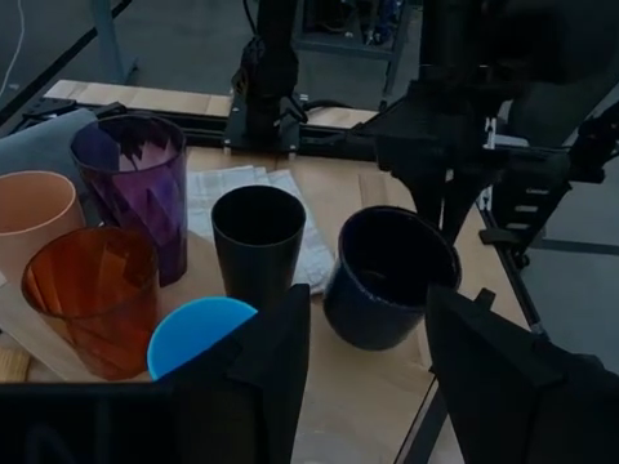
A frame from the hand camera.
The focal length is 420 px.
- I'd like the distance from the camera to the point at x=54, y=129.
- ~39.3cm
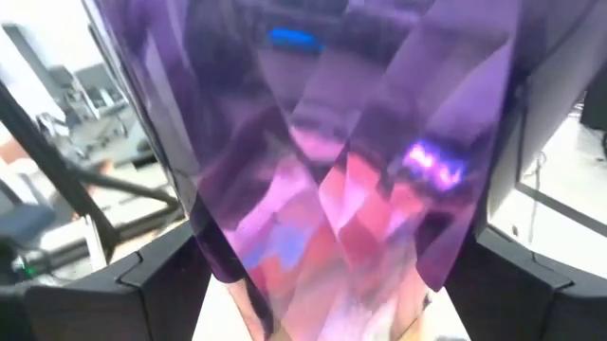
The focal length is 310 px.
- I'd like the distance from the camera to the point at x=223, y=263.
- ~8.1cm
